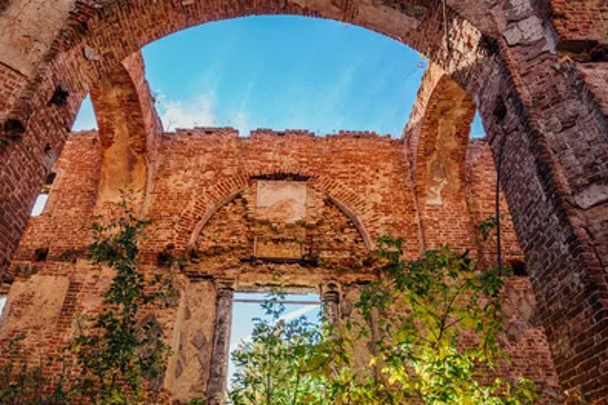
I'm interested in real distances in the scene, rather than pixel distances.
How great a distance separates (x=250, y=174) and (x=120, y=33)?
3.60 metres

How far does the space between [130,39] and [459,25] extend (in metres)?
4.14

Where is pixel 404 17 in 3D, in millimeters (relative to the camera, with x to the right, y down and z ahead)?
(1299, -2400, 6550)

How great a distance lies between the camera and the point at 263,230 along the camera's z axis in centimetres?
846

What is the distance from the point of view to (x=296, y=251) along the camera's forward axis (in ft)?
27.3

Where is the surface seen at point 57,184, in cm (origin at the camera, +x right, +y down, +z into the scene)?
(-479, -34, 904)

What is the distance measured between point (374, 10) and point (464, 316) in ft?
14.3

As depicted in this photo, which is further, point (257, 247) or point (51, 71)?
point (257, 247)

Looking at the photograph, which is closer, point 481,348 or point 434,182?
point 481,348

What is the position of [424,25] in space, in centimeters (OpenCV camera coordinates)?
(155, -228, 651)

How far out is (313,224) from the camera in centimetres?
856

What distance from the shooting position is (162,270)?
308 inches

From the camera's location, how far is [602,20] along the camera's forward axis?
551cm

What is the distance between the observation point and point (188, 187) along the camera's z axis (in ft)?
29.1

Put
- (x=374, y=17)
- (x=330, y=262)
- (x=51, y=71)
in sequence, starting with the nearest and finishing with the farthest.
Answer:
(x=51, y=71)
(x=374, y=17)
(x=330, y=262)

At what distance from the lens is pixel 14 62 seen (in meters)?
4.92

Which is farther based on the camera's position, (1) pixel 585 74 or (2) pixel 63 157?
(2) pixel 63 157

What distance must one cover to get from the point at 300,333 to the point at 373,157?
561cm

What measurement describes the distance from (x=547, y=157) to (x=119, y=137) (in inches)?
282

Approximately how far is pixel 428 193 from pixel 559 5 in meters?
4.16

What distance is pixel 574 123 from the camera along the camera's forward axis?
4642mm

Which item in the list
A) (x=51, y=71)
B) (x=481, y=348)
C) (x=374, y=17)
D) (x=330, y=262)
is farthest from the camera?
(x=330, y=262)

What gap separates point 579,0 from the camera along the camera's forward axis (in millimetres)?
5600
